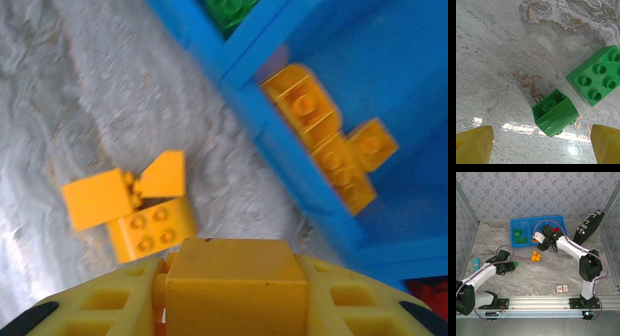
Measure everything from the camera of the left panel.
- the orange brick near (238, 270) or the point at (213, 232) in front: the orange brick near (238, 270)
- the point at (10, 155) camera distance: 20.0 centimeters
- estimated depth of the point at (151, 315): 5.8 centimeters
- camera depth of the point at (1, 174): 19.8 centimeters
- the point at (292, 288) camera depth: 7.0 centimeters
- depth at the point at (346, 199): 21.2 centimeters
